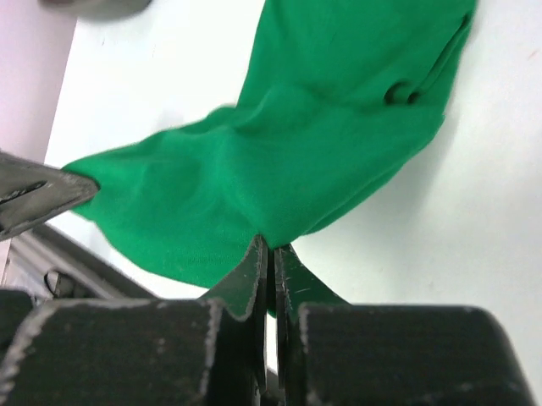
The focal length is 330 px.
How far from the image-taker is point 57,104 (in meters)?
0.615

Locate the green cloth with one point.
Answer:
(279,144)

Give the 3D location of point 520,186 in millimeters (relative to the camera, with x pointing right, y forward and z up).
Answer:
(185, 242, 11)

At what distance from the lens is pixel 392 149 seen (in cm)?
23.9

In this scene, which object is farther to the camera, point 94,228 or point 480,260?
point 94,228

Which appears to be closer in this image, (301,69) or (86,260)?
(301,69)

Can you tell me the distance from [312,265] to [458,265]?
0.125m

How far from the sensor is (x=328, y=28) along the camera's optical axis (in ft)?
0.980

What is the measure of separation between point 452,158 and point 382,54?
10.5 cm

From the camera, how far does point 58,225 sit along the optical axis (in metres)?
0.580

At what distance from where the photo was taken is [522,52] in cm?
24.9

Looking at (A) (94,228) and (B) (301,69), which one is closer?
(B) (301,69)

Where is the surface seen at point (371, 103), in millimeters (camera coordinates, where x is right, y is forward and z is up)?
(82, 274, 81)

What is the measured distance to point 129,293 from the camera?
0.458 m

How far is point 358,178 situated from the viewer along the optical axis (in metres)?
0.222

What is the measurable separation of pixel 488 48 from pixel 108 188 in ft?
1.040

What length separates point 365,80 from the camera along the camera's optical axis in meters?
0.284

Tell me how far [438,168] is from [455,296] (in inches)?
4.08
